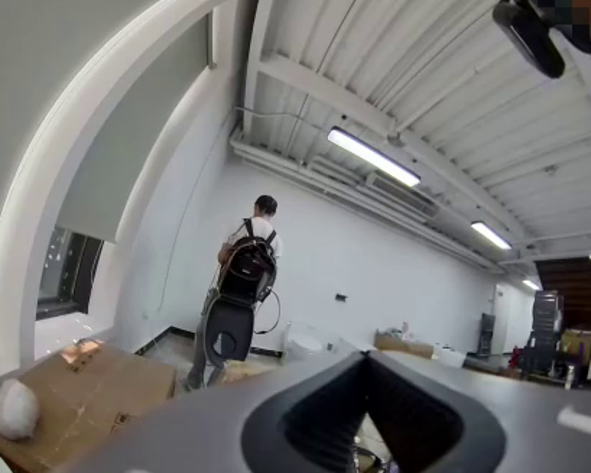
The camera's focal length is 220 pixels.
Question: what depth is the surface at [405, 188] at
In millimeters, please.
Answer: It's about 2618 millimeters away.

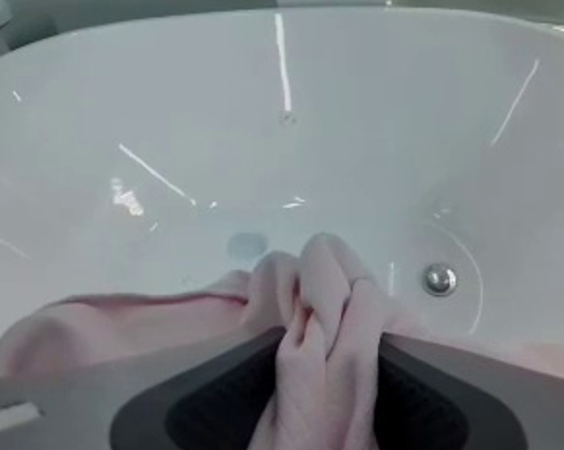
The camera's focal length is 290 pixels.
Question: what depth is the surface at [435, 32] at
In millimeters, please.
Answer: It's about 350 millimeters away.

